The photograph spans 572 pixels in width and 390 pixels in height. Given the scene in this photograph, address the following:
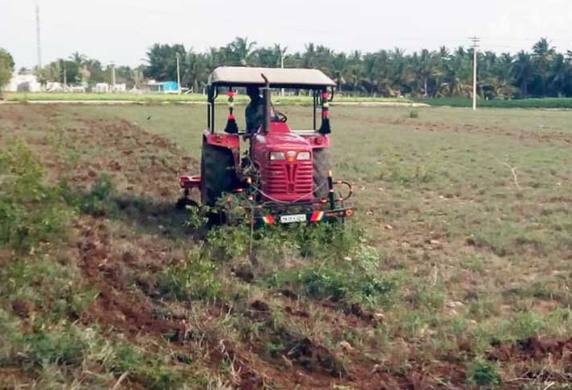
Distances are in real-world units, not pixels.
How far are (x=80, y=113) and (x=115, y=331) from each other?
40915mm

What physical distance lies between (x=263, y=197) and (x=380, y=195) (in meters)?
5.02

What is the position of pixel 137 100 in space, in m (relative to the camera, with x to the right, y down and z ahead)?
(-13.08, -8.34, 67.71)

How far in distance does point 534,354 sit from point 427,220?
5.93 metres

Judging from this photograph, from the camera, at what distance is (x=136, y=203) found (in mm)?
13096

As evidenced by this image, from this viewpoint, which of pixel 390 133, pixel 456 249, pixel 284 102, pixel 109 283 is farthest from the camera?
pixel 284 102

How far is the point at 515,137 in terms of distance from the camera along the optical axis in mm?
30112

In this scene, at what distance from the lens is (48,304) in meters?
6.96

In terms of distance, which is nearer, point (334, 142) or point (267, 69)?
point (267, 69)

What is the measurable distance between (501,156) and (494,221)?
35.2 feet

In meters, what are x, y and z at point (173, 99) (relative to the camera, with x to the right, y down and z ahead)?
(-10.03, -8.48, 68.39)

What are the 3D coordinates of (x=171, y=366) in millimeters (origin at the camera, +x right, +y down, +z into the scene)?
(-851, 1275, 5702)

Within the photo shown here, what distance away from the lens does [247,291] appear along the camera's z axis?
7.67 meters

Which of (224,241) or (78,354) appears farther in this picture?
(224,241)

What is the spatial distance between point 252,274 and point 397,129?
2796 cm

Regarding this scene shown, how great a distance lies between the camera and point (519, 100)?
7632cm

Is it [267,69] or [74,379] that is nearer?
[74,379]

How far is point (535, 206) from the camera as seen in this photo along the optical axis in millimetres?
13070

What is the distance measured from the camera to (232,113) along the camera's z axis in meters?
10.9

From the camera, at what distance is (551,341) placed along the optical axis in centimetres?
630

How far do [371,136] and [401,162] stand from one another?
422 inches

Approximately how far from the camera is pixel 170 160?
19.9 m

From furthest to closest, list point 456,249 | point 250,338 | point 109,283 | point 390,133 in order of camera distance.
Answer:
point 390,133, point 456,249, point 109,283, point 250,338
